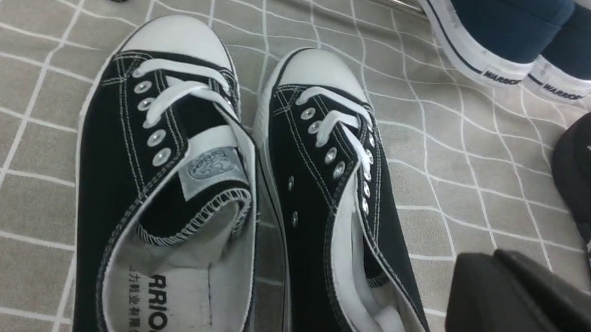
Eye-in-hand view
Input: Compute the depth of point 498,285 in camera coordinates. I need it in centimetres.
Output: 10.2 cm
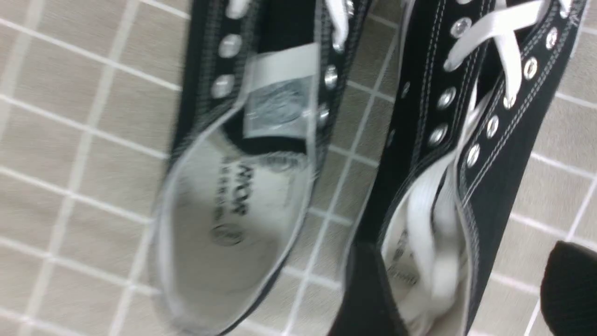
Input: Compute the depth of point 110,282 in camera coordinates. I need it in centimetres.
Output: 24.9 cm
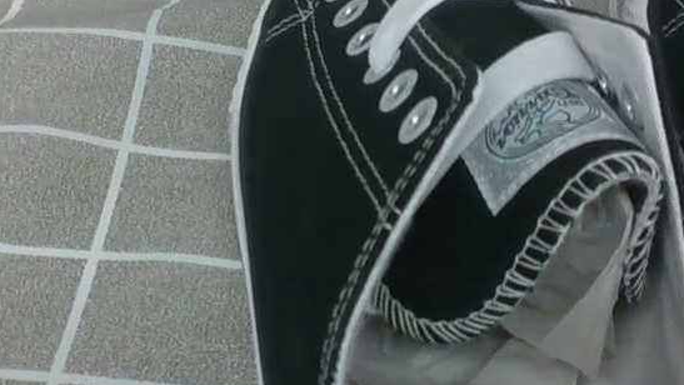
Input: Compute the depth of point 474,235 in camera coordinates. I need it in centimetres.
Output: 19.7 cm
